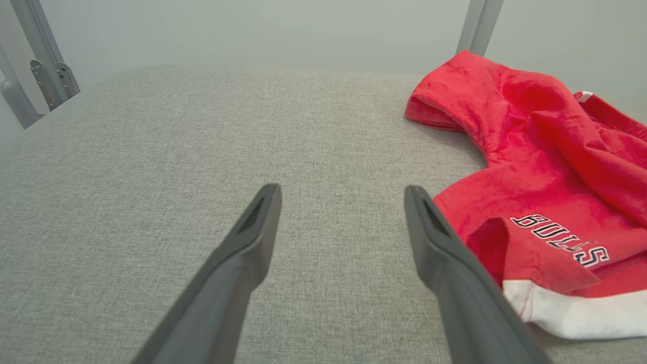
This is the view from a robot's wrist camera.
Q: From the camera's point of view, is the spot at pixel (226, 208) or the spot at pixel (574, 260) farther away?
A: spot at pixel (226, 208)
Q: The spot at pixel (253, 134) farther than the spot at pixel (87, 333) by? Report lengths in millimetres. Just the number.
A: 132
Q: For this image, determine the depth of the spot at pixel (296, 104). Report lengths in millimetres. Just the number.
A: 339
